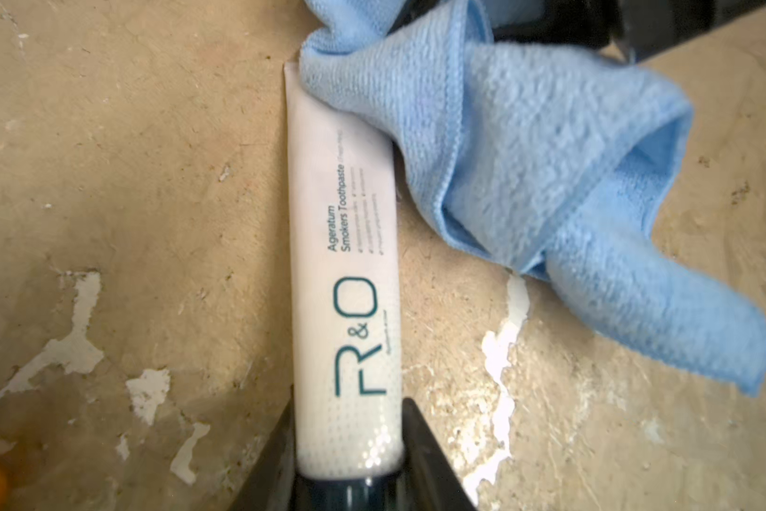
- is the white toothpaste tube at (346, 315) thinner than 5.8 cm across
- Yes
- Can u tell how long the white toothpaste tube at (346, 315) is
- Approximately 10.8 cm
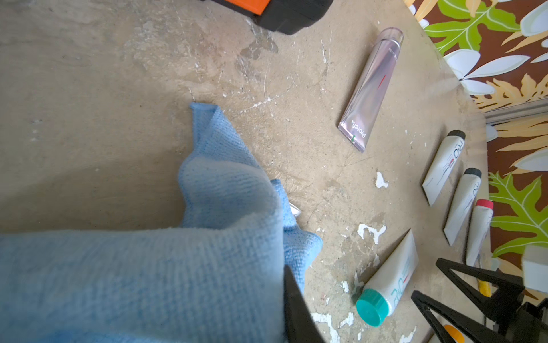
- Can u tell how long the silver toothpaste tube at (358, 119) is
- Approximately 16.1 cm
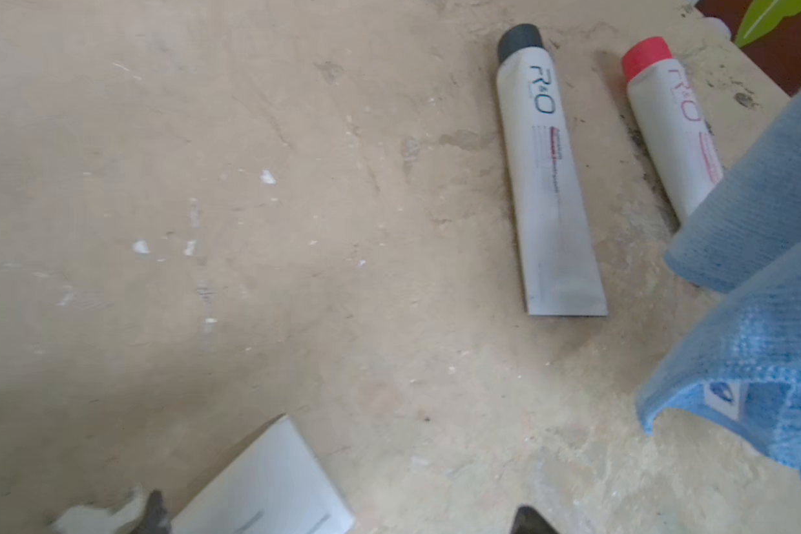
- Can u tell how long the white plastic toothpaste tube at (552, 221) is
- Approximately 17.1 cm
